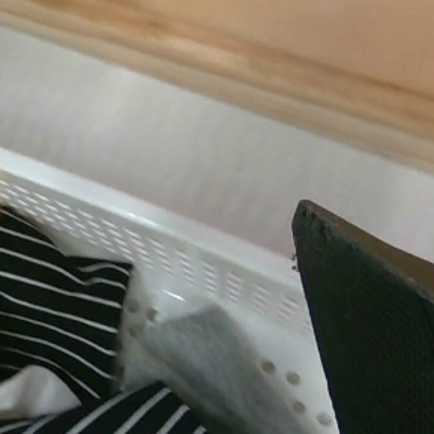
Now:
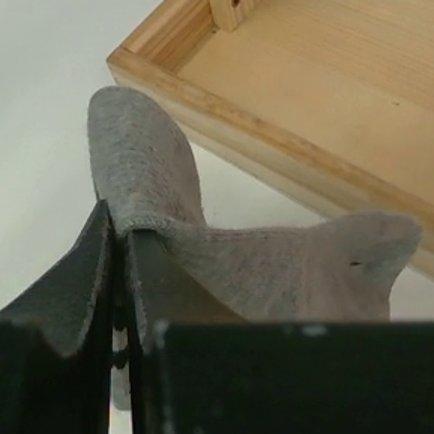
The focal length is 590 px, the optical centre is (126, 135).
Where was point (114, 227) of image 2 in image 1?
on the gripper
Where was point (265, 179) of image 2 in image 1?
out of view
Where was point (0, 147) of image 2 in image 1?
out of view
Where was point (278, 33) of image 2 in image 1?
out of view
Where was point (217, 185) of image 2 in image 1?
out of view
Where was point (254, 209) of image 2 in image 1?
out of view
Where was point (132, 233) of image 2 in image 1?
on the gripper
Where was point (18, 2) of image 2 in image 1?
out of view
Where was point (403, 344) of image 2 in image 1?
on the gripper
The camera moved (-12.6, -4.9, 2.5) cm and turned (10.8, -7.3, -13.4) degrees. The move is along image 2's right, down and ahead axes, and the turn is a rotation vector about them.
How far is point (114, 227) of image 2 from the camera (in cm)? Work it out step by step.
Match in image 1: it moves with the camera, so can't triangulate
Depth by eye ≈ 12.9 cm
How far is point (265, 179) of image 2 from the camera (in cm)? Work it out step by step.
Match in image 1: out of view, so can't triangulate
Depth by eye ≈ 38.3 cm
